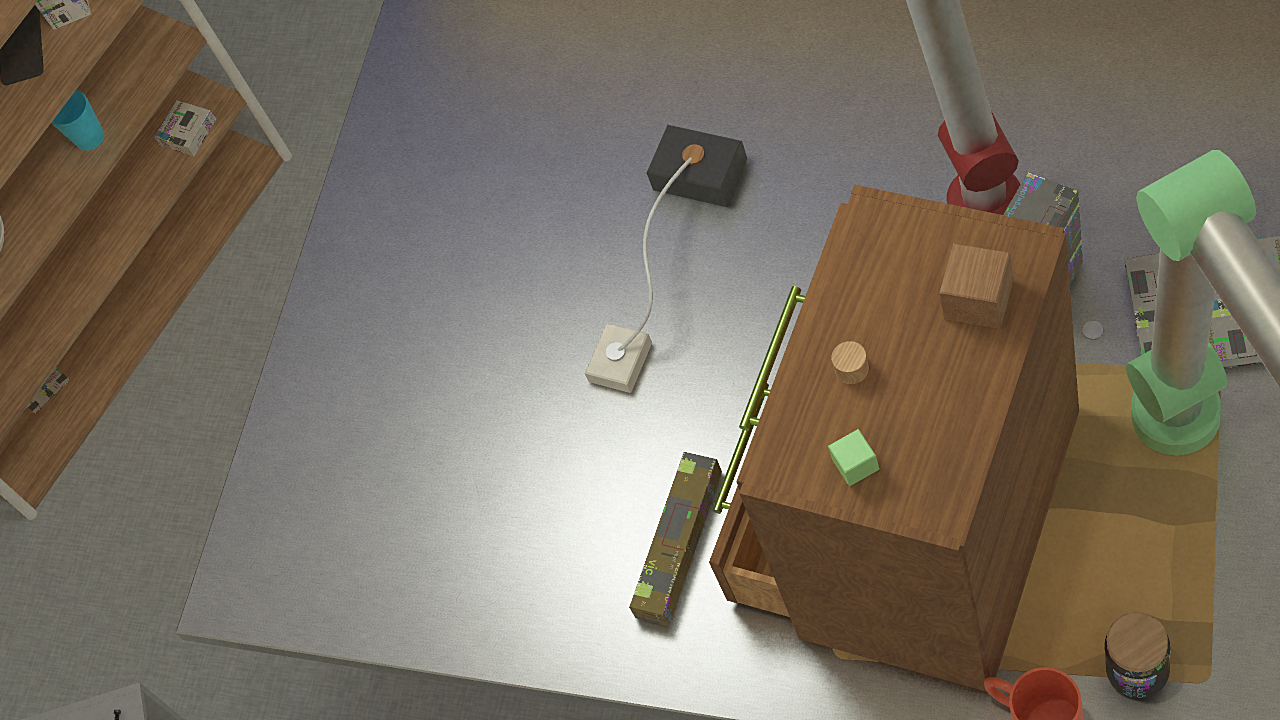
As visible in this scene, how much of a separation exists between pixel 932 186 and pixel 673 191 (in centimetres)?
32.4

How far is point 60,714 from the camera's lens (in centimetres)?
290.4

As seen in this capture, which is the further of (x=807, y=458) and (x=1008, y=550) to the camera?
(x=1008, y=550)

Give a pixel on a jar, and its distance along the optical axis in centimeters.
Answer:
(1137,655), 230.4 centimeters

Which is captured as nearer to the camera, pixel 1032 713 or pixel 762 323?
pixel 1032 713

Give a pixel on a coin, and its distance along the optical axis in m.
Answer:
(1092, 330), 2.591 m

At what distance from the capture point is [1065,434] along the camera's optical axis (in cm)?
249.1

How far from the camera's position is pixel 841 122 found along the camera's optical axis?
2798 millimetres

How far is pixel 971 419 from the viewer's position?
83.70 inches

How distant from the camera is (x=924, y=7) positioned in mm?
2281

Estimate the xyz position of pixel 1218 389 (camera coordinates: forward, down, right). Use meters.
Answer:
(2.415, 0.032, 0.631)

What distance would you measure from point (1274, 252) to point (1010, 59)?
0.43 metres

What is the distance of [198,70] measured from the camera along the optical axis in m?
4.26

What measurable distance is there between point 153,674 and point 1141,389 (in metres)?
1.91

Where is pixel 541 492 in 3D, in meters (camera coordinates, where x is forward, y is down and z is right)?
(2.644, 0.158, -0.118)

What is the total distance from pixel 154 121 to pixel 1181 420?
2154mm

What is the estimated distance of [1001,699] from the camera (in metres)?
2.38

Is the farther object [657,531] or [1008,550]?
[657,531]

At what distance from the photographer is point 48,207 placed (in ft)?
12.05
